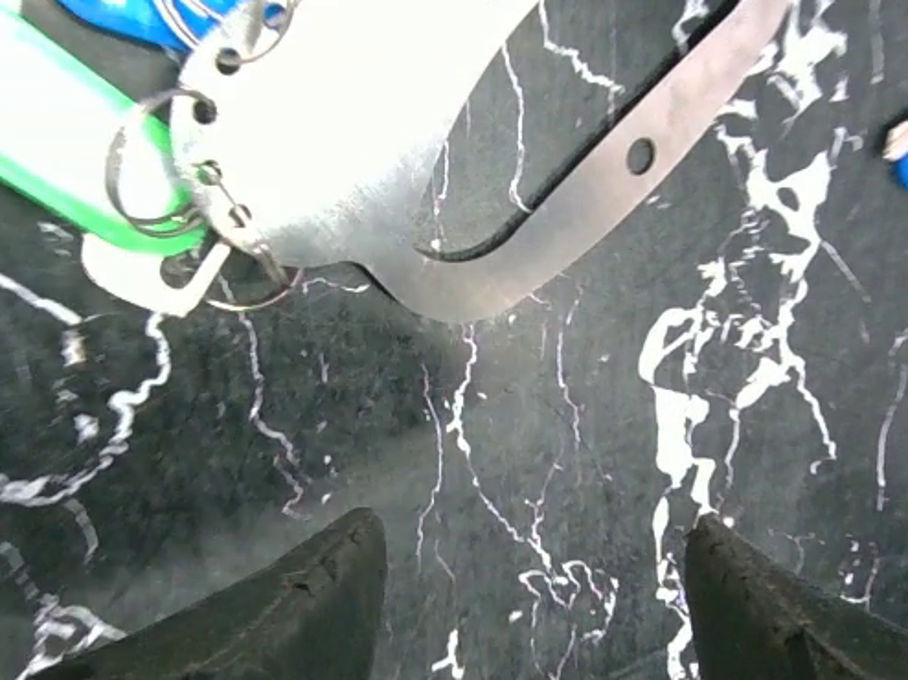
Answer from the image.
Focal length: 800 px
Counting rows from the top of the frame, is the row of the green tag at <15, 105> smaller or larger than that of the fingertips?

smaller

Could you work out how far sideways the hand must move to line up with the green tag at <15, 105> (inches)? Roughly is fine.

3 left

